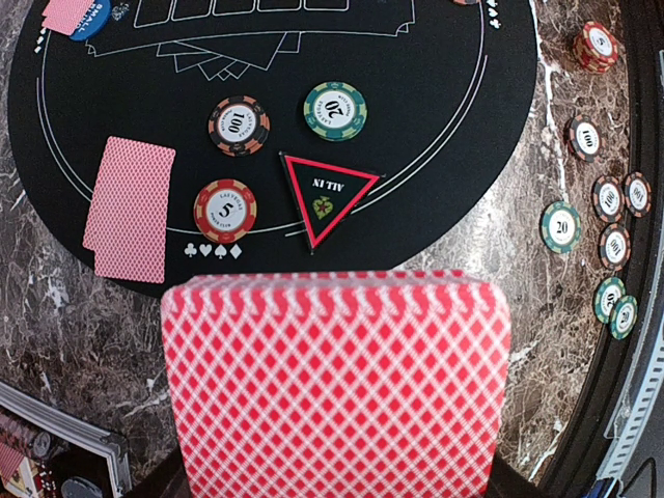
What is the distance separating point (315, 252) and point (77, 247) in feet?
0.621

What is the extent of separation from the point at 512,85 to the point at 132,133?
0.288 metres

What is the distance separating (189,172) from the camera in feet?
0.757

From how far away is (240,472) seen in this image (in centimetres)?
6.0

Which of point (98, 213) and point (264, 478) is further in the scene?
point (98, 213)

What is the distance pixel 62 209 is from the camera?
0.234 m

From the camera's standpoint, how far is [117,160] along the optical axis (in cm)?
23.1

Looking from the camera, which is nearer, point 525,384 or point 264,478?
point 264,478

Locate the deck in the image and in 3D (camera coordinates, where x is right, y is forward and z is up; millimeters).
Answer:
(338, 384), at (3, 56, -22)

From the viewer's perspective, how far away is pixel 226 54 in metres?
0.226

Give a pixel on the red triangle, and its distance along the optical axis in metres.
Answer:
[327,197], 0.220 metres

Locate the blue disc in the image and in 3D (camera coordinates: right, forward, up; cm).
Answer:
[91,18], at (-20.3, 22.0, 20.4)

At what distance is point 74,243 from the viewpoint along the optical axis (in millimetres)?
235

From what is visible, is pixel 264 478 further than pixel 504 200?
No

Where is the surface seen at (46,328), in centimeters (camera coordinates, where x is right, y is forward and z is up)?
(-24.3, 24.2, -6.8)

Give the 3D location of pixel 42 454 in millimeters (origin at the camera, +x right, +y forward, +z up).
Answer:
(-252, 212, -184)

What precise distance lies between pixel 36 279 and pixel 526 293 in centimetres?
40.0

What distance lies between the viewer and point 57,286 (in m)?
0.240

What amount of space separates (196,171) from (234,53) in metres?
0.092

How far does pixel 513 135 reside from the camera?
0.226 metres
